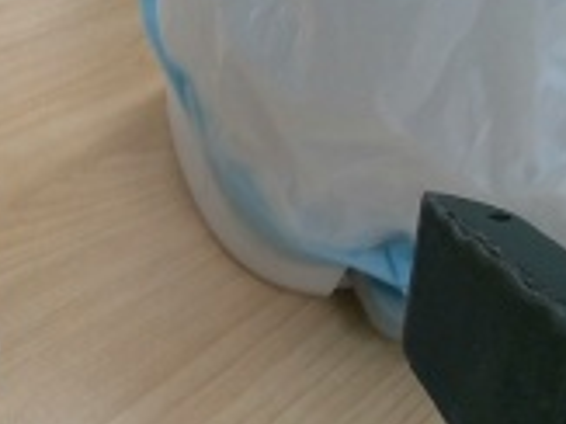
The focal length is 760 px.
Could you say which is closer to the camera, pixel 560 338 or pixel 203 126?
pixel 560 338

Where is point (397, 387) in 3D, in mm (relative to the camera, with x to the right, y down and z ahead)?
(42, 67, 296)

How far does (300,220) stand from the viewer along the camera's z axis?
26.3 centimetres

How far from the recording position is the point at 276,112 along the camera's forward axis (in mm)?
231

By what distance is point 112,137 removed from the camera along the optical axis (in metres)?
0.358

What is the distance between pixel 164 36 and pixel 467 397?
0.683ft

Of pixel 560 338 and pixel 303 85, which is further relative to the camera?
pixel 303 85

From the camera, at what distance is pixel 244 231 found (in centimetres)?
30.0

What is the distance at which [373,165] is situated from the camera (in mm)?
229

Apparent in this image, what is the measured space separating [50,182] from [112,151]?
0.037m

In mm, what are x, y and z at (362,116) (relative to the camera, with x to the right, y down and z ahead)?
(20, -25, 211)

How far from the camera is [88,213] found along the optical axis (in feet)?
1.048

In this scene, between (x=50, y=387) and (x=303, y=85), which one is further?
(x=50, y=387)

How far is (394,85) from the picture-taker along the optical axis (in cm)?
20.1

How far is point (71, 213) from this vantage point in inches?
12.48

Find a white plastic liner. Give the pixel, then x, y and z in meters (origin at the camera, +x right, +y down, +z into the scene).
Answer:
(498, 19), at (0.048, -0.044, 0.185)

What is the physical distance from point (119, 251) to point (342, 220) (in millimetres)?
100

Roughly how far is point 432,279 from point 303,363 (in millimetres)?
189
